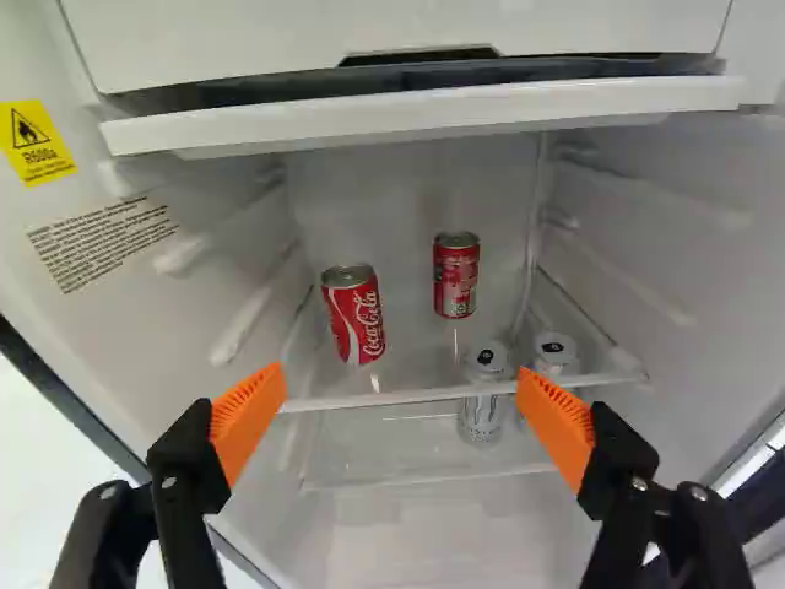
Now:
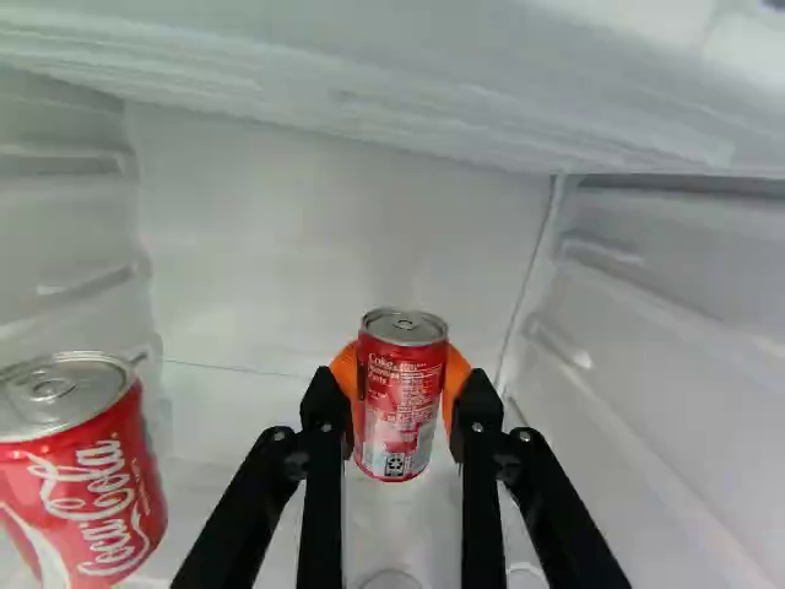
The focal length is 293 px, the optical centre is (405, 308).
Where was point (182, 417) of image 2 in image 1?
hidden
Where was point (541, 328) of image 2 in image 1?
[548, 213]
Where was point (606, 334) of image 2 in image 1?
[585, 203]
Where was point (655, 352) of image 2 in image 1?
[607, 205]
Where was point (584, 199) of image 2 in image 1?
hidden
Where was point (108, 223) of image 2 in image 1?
[285, 217]
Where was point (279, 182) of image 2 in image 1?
[365, 164]
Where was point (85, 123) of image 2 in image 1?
[266, 163]
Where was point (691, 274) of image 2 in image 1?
[617, 156]
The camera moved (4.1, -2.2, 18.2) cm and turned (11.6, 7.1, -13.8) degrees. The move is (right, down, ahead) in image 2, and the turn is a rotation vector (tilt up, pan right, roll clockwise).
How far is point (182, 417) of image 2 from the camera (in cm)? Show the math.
In image 1: hidden, so can't triangulate
Depth by eye ≈ 31.8 cm
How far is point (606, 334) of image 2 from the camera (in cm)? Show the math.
In image 1: (585, 203)
Lens distortion: small
Without the rotation = (585, 203) rotated by (-11.6, -7.1, 13.8) degrees = (544, 307)
Disparity in x = 544 - 606 = -62 px
Pixels from centre = 544 - 405 = 139 px
Depth = (focal length * move right - pixels from centre * move ahead) / disparity = (293 * 4.1 - 139 * 18.2) / (-62) = (1201.3 - 2529.8) / (-62) = -1328.5 / (-62) = 21.4 cm
